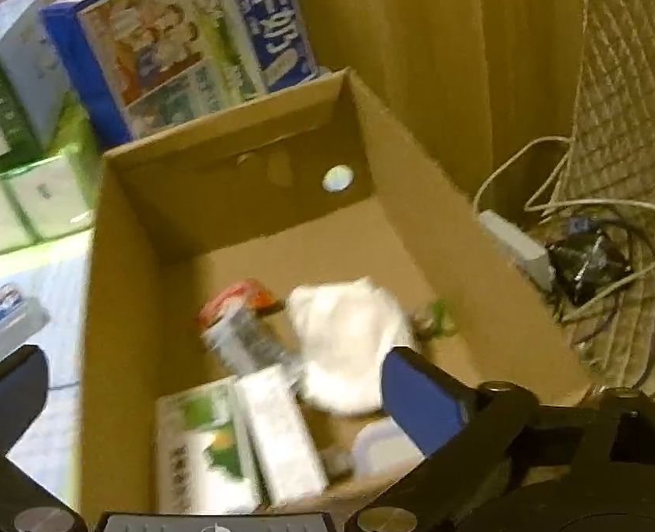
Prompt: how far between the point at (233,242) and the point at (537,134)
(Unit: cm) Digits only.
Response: 67.9

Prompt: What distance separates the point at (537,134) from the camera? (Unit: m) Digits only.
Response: 0.981

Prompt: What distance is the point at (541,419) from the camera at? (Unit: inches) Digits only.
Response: 3.5

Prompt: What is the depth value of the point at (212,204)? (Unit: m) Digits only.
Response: 0.499

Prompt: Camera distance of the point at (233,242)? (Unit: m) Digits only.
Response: 0.530

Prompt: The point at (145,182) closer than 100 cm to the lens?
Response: Yes.

